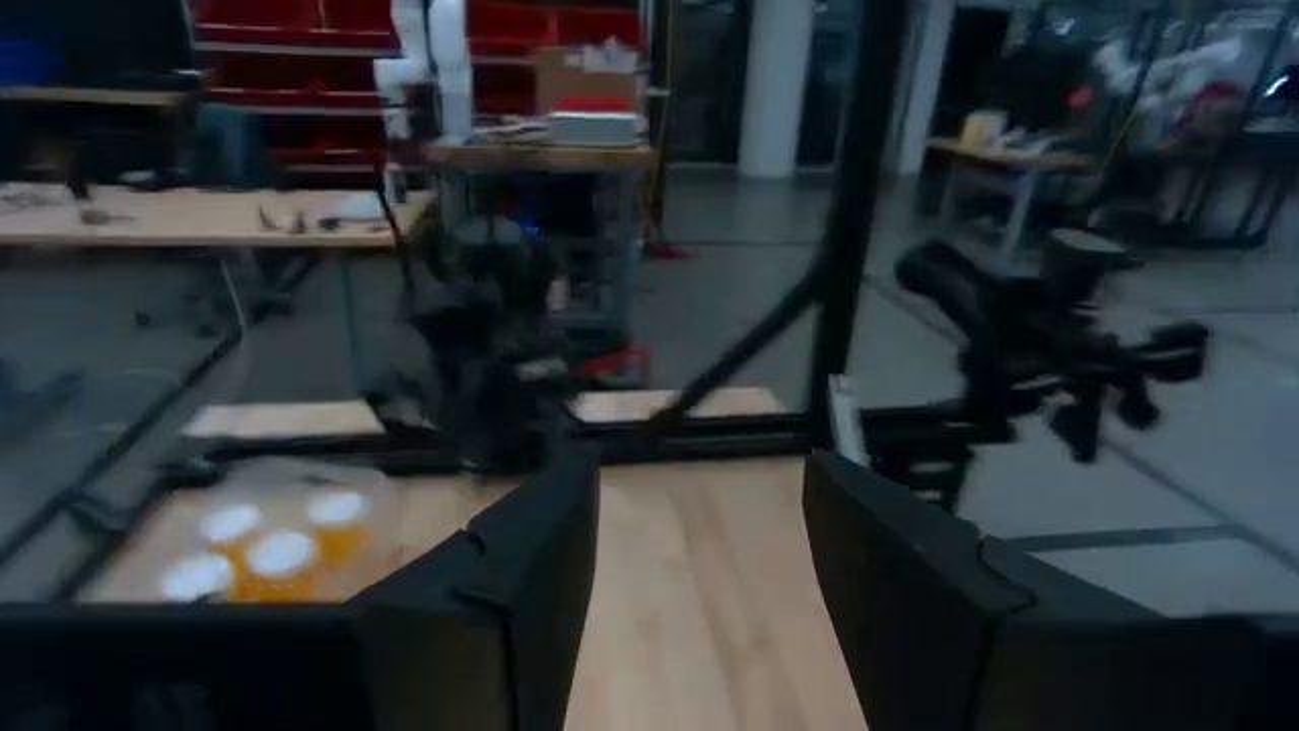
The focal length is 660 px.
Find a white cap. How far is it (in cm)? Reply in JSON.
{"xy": [281, 555], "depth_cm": 51.0}
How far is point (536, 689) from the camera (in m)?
0.07
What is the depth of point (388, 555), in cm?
60.7
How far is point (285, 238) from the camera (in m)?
1.95
